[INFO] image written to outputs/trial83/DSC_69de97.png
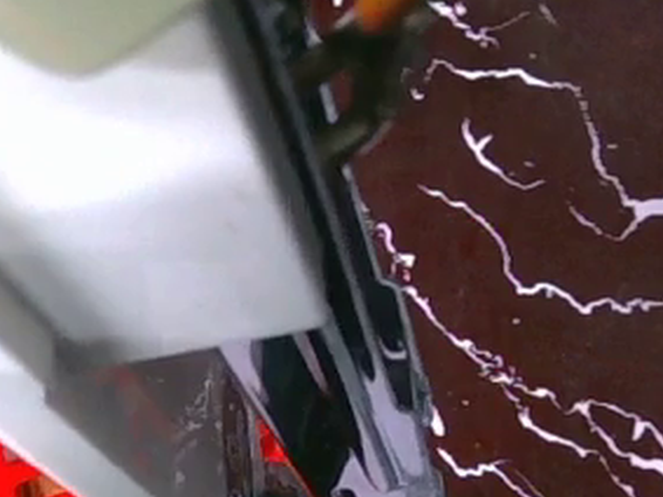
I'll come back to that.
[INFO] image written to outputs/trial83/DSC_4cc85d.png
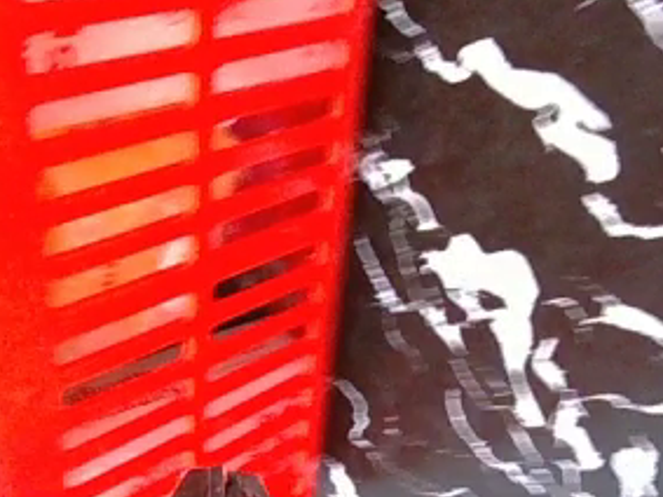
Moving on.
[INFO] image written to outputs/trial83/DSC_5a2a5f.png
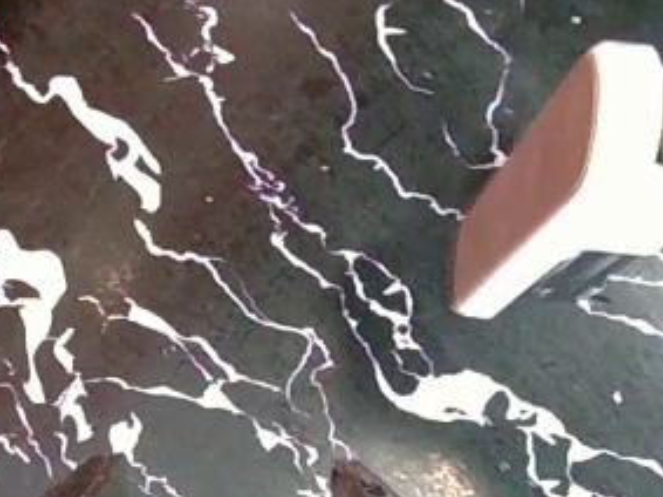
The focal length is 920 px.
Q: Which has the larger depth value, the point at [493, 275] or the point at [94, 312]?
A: The point at [94, 312].
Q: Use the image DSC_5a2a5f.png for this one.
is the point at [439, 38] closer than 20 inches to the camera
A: Yes.
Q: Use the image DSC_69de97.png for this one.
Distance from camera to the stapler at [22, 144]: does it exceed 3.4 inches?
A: No.
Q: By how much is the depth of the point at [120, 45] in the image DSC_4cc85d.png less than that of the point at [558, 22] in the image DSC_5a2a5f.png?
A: 2.0 inches.
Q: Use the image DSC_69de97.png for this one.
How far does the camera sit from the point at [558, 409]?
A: Roughly 8.3 inches.
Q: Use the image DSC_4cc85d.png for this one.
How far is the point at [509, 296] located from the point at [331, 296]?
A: Roughly 2.6 inches.
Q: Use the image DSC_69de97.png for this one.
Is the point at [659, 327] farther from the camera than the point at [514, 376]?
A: No.
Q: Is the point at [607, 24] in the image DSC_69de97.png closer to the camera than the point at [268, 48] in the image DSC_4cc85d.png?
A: Yes.
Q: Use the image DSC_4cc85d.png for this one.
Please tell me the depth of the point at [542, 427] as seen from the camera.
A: Roughly 10.1 inches.
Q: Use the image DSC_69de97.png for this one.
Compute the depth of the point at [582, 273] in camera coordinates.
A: Roughly 7.7 inches.
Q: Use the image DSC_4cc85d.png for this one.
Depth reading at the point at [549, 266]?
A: Roughly 9.5 inches.
